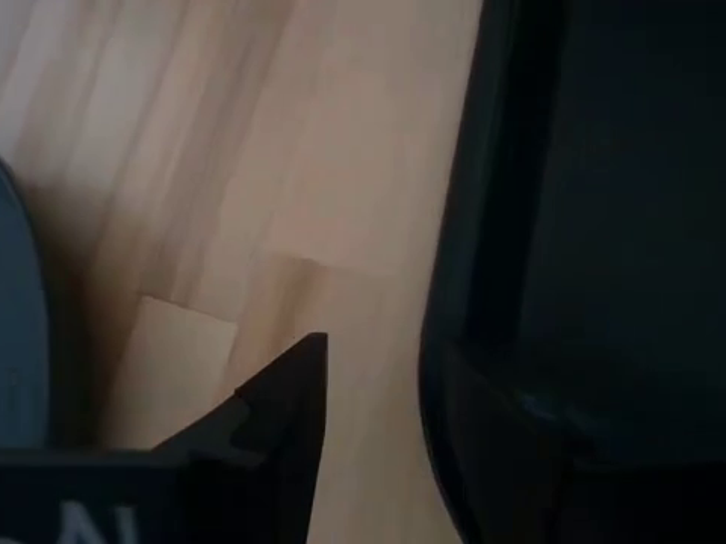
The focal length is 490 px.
What's the z-distance of the point at [463, 457] from the camera, in inches? Roughly is fine.
4 inches
I want to know how far the point at [549, 369] is from the camera. (Unit: inches) Roughly is fine.
5 inches
Distance of the point at [416, 461] from the lens, in inches? Roughly is fine.
5 inches
